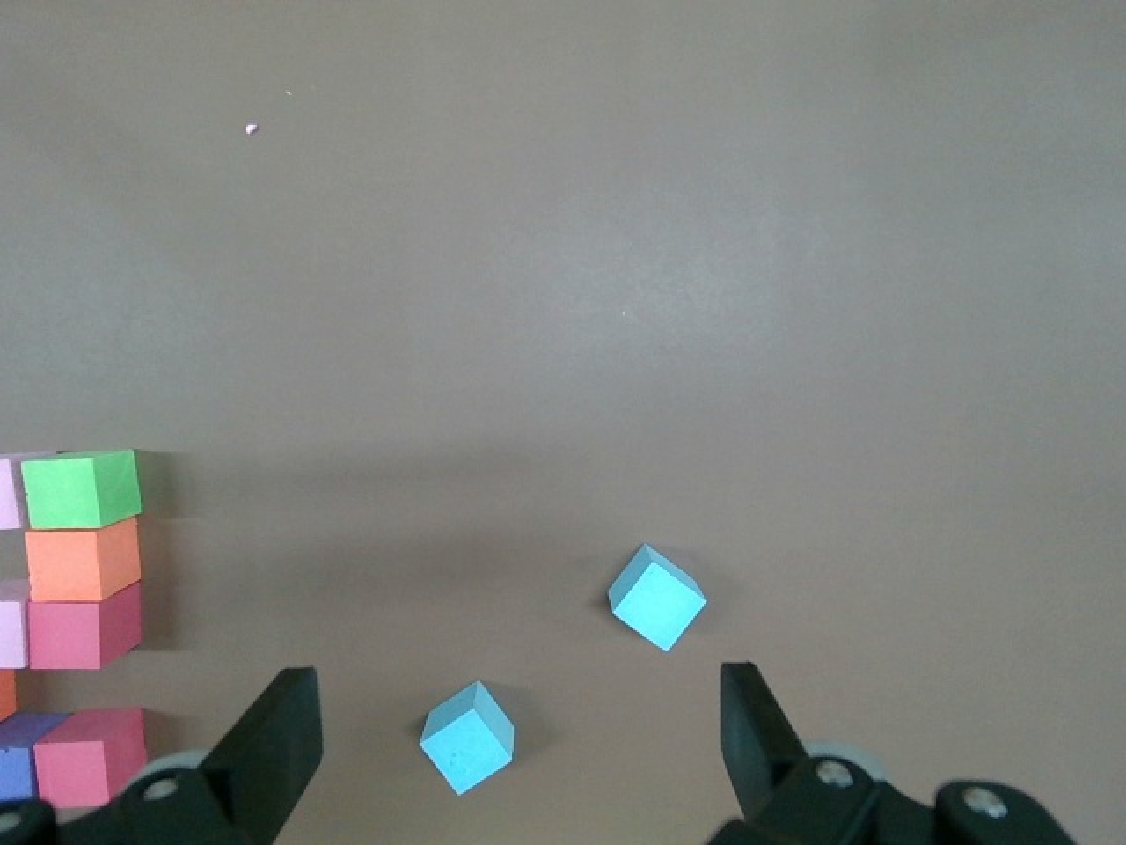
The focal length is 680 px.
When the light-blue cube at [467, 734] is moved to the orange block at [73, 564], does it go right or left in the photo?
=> left
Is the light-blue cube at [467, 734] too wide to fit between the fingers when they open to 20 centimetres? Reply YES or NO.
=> NO.
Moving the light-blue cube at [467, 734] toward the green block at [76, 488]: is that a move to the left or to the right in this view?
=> left
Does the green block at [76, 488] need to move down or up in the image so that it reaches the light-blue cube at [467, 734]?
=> down
